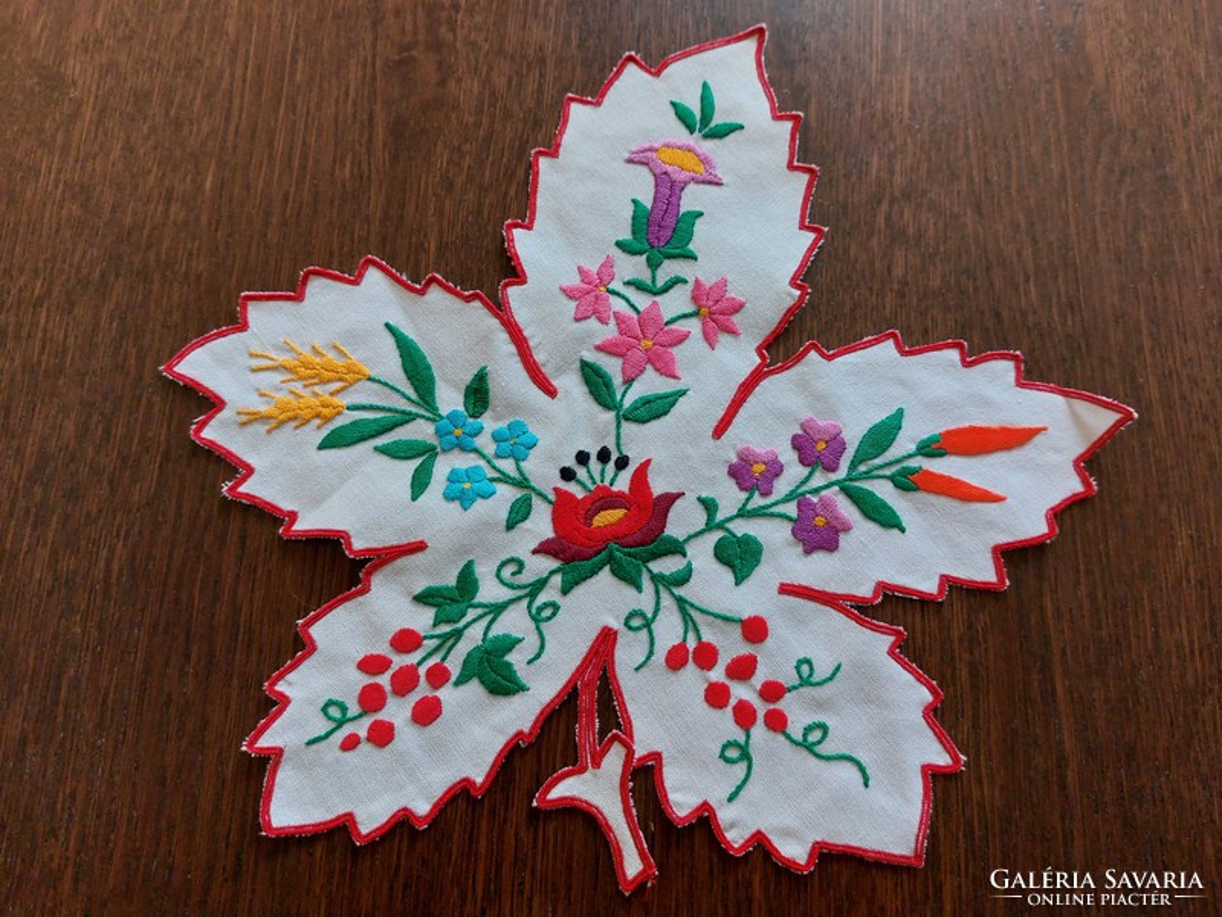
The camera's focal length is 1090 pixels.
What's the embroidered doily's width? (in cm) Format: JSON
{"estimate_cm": 27.9}
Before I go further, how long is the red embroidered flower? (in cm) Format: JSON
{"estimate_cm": 4.8}
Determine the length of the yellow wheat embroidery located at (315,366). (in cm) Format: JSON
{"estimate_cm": 3.8}
